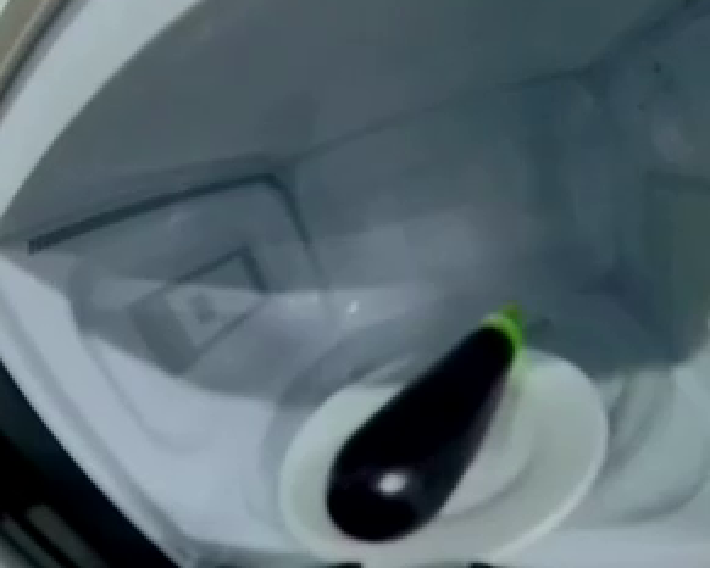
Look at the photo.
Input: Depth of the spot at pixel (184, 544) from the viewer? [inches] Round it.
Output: 6 inches
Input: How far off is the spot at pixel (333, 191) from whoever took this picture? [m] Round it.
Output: 0.34 meters
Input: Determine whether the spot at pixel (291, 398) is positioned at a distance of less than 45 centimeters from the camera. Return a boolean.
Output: true
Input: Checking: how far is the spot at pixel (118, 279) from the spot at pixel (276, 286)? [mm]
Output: 150 millimeters
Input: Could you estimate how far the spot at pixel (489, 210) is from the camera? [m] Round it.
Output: 0.31 meters
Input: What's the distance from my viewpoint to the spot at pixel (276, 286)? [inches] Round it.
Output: 13 inches
